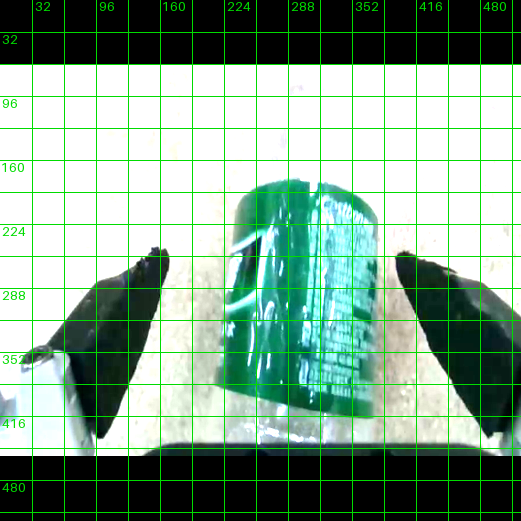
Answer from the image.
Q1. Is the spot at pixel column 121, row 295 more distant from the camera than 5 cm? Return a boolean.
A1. True

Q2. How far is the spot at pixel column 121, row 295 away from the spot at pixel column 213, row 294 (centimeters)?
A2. 6.4 cm.

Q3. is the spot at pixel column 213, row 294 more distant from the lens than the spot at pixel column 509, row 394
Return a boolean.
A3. True

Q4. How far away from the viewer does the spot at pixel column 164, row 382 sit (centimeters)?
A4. 14.2 cm.

